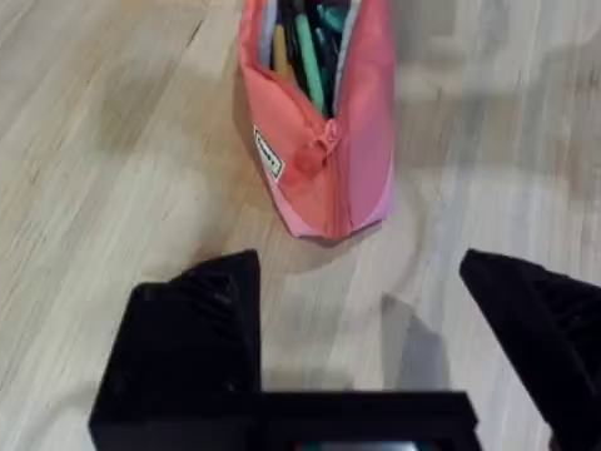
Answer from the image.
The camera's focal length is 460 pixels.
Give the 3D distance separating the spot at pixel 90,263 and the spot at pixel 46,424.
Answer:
Around 10.1 centimeters
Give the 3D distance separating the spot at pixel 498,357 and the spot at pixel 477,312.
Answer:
Around 3.2 centimeters
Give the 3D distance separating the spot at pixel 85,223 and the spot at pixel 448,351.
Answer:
Around 26.3 centimeters
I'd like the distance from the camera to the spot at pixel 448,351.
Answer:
Around 31.5 centimeters
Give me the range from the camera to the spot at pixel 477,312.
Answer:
Around 32.8 centimeters
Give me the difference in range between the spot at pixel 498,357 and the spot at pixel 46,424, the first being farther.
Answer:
Around 6.0 centimeters
